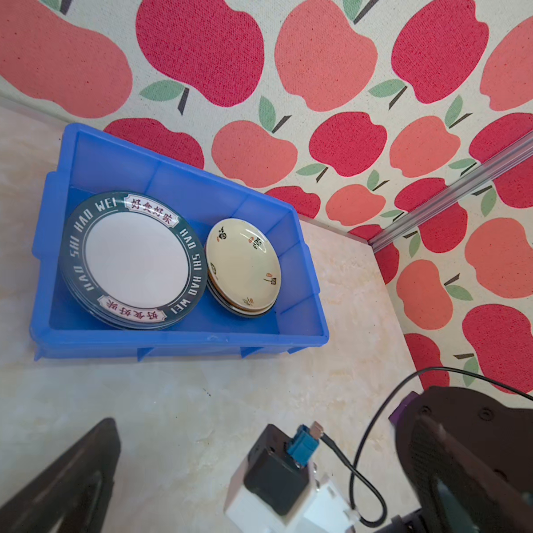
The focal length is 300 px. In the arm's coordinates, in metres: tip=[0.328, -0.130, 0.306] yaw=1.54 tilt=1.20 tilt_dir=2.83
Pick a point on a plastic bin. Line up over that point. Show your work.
Plastic bin: pixel (101, 163)
Going straight down, the gripper lands at: (83, 481)
Error right in the picture ≈ -0.092 m (as if seen from straight overhead; perspective puts the point's pixel right of the landing spot)
Error up in the picture ≈ 0.308 m
Picture right, in the arm's axes = (cos(yaw), sin(yaw)) = (cos(1.54), sin(1.54)) = (0.031, 1.000)
Picture up, in the arm's axes = (-sin(yaw), cos(yaw)) = (-1.000, 0.031)
Move = error right × picture right + error up × picture up = -0.092 × (0.031, 1.000) + 0.308 × (-1.000, 0.031) = (-0.311, -0.082) m
Target = tip + move = (0.328, -0.130) + (-0.311, -0.082) = (0.017, -0.212) m
Distance to move = √((-0.311)² + (-0.082)²) = 0.322 m
Lined up to begin with (within 0.02 m)? 0.322 ≥ 0.02, so no
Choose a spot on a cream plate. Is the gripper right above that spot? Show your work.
Cream plate: pixel (244, 265)
Going straight down, the gripper lands at: (83, 481)
Error right in the picture ≈ 0.151 m
Error up in the picture ≈ 0.285 m
Picture right, in the arm's axes = (cos(yaw), sin(yaw)) = (cos(1.54), sin(1.54)) = (0.031, 1.000)
Picture up, in the arm's axes = (-sin(yaw), cos(yaw)) = (-1.000, 0.031)
Move = error right × picture right + error up × picture up = 0.151 × (0.031, 1.000) + 0.285 × (-1.000, 0.031) = (-0.280, 0.160) m
Target = tip + move = (0.328, -0.130) + (-0.280, 0.160) = (0.048, 0.030) m
Distance to move = √((-0.280)² + 0.160²) = 0.322 m
Lined up (within 0.02 m)? 0.322 ≥ 0.02, so no
